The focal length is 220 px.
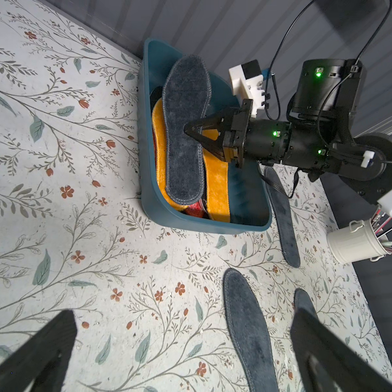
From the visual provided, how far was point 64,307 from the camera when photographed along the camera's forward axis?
0.220m

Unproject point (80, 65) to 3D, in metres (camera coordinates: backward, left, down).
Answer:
(-0.362, 0.198, -0.210)

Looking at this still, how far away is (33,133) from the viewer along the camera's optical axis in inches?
10.64

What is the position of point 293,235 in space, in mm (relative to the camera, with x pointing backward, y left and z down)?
(-551, -235, 91)

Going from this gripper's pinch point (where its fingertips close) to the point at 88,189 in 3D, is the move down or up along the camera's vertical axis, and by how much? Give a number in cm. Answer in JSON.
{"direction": "up", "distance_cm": 5.8}

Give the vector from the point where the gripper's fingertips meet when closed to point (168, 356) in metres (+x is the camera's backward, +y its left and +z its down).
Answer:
(-0.170, 0.028, 0.133)

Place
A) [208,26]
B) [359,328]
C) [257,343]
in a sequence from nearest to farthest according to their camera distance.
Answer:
[257,343], [208,26], [359,328]

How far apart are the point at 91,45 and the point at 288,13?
1.313 ft

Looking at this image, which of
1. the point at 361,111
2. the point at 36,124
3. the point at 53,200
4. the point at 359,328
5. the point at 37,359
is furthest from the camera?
the point at 361,111

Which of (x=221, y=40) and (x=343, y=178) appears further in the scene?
(x=221, y=40)

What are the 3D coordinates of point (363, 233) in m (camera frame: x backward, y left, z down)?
(-0.601, -0.434, 0.092)

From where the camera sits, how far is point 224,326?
33.1cm

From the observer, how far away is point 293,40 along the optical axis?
507 millimetres

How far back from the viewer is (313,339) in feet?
0.268

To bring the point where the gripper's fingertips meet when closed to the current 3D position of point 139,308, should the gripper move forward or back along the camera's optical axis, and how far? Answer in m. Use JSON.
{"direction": "forward", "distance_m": 0.172}

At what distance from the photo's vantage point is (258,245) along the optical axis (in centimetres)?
46.3

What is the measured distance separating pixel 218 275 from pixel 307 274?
28.2cm

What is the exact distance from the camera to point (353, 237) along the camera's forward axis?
2.026 feet

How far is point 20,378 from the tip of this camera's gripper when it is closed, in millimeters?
57

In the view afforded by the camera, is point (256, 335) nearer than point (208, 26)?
Yes

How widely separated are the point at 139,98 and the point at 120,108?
0.122 ft

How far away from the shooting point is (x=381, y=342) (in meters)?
0.611

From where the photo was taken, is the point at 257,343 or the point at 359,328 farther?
the point at 359,328

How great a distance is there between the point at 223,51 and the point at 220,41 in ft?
0.078

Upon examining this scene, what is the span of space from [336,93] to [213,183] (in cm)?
21.0

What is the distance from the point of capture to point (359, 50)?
21.30 inches

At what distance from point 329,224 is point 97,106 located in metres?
0.733
